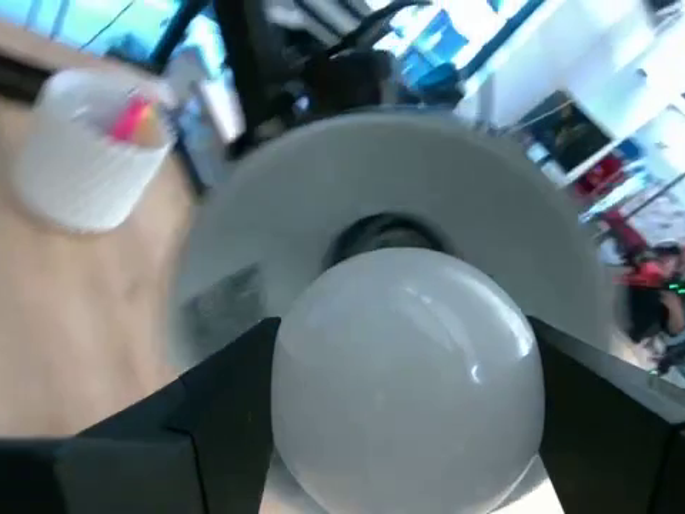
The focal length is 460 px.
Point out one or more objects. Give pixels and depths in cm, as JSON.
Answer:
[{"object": "lightbulb", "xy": [403, 374], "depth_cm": 8.0}, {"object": "lamp shade", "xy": [391, 200], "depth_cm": 16.1}]

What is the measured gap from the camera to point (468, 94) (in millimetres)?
3953

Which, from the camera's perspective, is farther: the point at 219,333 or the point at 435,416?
the point at 219,333

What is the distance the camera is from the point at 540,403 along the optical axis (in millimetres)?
86

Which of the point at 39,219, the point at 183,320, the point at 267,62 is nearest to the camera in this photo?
the point at 183,320

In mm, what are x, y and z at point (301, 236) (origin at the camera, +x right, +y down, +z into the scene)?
(-14, -7, 165)

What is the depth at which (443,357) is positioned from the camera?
0.080m

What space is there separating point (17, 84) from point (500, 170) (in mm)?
626

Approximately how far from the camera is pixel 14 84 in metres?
0.555

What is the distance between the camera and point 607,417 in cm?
6.9

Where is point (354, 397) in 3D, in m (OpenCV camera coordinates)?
(0.002, 0.025, 0.080)

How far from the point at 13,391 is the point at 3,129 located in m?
0.315

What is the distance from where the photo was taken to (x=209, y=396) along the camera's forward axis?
68mm

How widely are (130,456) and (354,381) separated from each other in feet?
0.135

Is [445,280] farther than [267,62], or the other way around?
[267,62]

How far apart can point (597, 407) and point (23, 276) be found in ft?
1.576

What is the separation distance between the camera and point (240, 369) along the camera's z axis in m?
0.078

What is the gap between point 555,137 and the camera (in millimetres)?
3142
